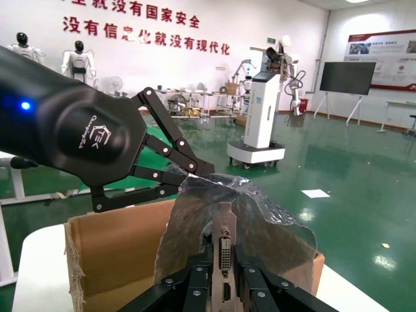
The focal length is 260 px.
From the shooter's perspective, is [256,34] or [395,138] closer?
[395,138]

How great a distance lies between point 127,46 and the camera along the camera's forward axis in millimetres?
5258

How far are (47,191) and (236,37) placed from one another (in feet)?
17.474

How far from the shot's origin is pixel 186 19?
5.543 meters

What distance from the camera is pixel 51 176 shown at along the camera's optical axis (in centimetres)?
262.2

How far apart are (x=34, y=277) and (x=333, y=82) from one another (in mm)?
7035

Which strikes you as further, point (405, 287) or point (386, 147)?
point (386, 147)

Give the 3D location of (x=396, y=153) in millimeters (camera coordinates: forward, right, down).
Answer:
(4278, 3173, -78)

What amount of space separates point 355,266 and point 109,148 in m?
1.931

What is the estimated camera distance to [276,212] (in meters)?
0.179

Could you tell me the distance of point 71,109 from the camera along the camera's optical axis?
7.08 inches

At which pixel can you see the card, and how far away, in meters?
[224,249], 0.147 meters

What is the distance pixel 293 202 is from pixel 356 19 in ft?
18.973

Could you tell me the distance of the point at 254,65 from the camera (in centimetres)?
632.2

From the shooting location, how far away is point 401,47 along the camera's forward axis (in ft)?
17.395

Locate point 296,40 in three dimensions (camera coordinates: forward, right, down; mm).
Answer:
(6478, 2238, -3017)

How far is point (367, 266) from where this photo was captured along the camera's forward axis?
1.667m

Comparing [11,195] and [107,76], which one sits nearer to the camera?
[11,195]
